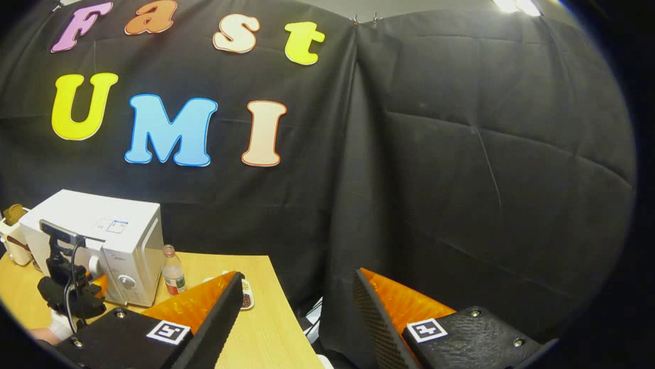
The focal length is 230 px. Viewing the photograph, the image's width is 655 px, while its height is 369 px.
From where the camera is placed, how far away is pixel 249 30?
0.733 metres

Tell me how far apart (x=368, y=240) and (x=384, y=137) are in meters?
0.424

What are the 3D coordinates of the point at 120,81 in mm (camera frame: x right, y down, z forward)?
(-772, -451, 502)

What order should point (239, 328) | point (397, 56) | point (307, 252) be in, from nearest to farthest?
point (239, 328), point (397, 56), point (307, 252)

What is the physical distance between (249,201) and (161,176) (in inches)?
15.13

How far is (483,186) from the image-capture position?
51.1 centimetres

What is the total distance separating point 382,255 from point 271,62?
0.981 meters

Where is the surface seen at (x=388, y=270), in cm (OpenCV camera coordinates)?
(22.6, 34.1, 73.9)

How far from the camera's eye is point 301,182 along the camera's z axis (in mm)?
1012

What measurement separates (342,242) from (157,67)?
108.1 centimetres

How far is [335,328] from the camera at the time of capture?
0.817 meters

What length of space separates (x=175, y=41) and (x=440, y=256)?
1.280 meters

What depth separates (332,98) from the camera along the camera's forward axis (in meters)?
0.972

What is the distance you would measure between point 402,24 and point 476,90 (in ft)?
1.781

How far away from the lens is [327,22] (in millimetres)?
902

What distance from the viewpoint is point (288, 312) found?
1.850 ft

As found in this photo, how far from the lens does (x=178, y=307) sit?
8.1cm

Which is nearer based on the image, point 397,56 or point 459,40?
point 459,40

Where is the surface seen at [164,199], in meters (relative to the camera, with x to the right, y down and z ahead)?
(-0.633, 0.070, 0.720)

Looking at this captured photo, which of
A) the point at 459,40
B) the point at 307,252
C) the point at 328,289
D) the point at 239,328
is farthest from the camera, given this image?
the point at 307,252

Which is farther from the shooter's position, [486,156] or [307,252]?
[307,252]

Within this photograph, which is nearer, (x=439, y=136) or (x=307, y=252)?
(x=439, y=136)

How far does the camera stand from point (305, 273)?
44.31 inches
